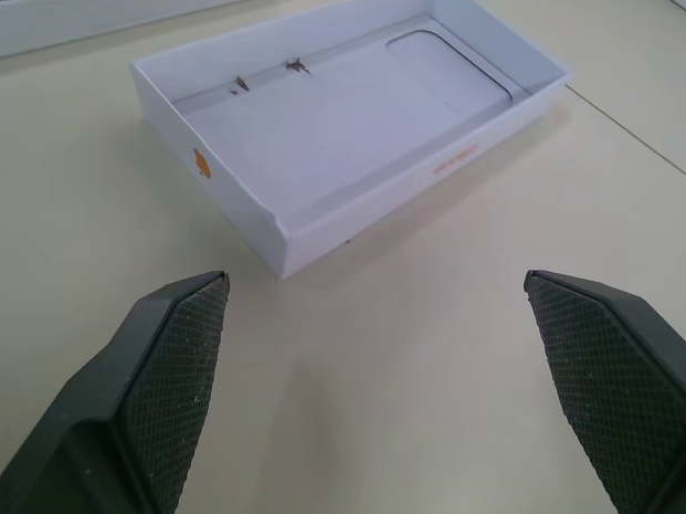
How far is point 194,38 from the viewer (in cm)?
22.6

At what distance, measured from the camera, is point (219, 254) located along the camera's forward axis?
15.9 cm

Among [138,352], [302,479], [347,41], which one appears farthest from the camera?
[347,41]

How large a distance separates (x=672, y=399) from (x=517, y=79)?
0.24 meters

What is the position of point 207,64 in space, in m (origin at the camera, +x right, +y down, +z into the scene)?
(-0.060, -0.085, 0.192)

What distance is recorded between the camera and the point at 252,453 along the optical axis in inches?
4.72

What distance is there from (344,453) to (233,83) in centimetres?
17.3

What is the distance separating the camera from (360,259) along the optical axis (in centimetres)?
17.1

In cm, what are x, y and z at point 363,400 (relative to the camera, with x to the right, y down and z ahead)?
(0.7, 4.6, 14.0)

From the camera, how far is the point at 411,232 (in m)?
0.18

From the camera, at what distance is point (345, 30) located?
24.3 centimetres

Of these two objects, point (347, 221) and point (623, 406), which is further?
point (347, 221)

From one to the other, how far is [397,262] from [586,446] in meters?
0.10

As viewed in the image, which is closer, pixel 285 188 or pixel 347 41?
pixel 285 188

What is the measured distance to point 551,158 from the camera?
0.759 feet

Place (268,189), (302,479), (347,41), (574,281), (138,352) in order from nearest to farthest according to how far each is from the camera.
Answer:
(138,352)
(574,281)
(302,479)
(268,189)
(347,41)

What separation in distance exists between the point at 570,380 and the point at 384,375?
0.07m

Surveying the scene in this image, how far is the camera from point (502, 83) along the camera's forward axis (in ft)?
0.83

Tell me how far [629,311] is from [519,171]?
0.16 metres

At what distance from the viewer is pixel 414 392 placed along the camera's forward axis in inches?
5.71

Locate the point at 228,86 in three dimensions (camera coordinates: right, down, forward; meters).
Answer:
(-0.055, -0.082, 0.209)

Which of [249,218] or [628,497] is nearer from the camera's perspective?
[628,497]

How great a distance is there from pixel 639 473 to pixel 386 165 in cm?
15.9
